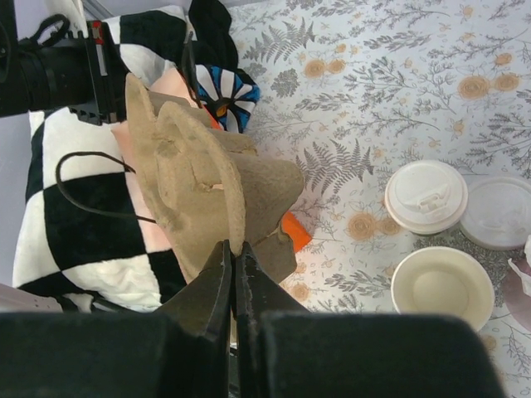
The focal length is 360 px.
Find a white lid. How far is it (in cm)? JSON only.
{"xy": [508, 205], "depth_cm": 44.0}
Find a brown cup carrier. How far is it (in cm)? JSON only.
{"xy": [182, 155], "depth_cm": 19.0}
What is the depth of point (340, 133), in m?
0.612
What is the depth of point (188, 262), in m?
0.204
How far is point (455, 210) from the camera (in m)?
0.394
